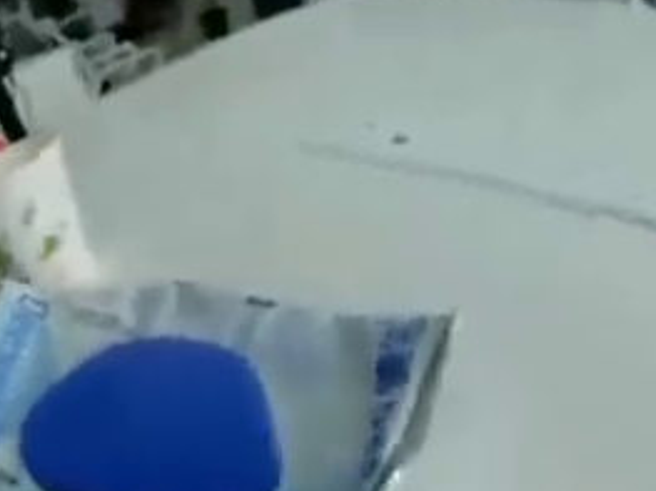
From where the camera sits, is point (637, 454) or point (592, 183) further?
point (592, 183)

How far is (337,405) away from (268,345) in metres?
0.040

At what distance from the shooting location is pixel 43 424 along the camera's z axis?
0.177 metres

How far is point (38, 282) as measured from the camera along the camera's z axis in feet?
0.805

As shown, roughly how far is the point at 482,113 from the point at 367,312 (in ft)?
0.680

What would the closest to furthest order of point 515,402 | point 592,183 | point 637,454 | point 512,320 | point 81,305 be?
point 637,454, point 515,402, point 512,320, point 81,305, point 592,183

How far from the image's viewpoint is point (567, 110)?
33.5 cm

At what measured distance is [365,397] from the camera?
165 millimetres

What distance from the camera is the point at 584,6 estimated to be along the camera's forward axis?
2.127ft

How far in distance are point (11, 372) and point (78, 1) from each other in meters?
5.233

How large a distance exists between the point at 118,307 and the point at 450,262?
149mm

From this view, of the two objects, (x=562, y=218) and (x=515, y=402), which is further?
(x=562, y=218)

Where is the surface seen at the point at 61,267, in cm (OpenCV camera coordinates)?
(-13.9, 0.7, 25.1)

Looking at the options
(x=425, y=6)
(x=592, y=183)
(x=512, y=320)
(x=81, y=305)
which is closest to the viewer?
(x=512, y=320)

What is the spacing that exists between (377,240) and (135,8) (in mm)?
5165

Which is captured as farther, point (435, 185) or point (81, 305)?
point (435, 185)

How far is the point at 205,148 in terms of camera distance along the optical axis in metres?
0.395

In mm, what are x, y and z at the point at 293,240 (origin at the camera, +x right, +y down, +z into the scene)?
(-17, -3, 261)

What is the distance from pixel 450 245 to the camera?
23.3 cm

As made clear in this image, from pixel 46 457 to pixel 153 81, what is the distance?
1.983 ft

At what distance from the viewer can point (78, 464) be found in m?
0.159

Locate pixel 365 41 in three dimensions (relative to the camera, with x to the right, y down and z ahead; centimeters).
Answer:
(4.2, -24.1, 58.7)

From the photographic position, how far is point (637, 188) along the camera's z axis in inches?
9.62
